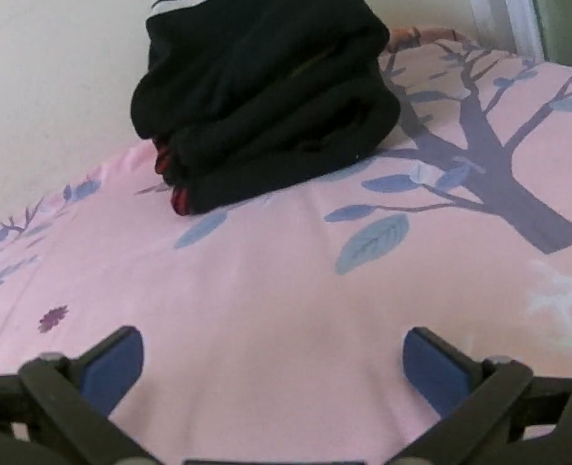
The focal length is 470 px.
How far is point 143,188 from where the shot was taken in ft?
1.45

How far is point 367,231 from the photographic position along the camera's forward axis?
0.23m

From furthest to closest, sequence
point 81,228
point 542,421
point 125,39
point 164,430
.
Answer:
1. point 125,39
2. point 81,228
3. point 164,430
4. point 542,421

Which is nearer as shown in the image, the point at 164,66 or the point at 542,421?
the point at 542,421

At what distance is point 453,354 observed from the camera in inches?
4.24

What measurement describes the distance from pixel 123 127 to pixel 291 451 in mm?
468

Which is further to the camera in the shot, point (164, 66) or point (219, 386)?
point (164, 66)

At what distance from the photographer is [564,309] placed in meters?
0.14

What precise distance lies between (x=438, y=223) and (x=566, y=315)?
85mm

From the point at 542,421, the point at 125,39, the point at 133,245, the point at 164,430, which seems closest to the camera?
the point at 542,421

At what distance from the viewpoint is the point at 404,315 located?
0.17 m

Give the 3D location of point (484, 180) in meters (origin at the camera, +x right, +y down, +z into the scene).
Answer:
(0.104, -0.027, 0.228)

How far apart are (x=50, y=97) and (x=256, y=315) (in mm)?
430

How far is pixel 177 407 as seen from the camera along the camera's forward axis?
173 millimetres

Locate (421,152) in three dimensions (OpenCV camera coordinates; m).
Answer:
(0.085, -0.049, 0.280)

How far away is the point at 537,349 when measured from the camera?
13.5 cm

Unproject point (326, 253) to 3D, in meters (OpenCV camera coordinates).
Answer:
(0.020, 0.010, 0.228)

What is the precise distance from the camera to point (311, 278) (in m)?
0.21

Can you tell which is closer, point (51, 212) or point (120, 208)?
point (120, 208)

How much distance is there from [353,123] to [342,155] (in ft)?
0.07

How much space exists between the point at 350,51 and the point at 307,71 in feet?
0.10

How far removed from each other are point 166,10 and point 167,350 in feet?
1.07

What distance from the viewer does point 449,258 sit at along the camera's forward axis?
0.622ft
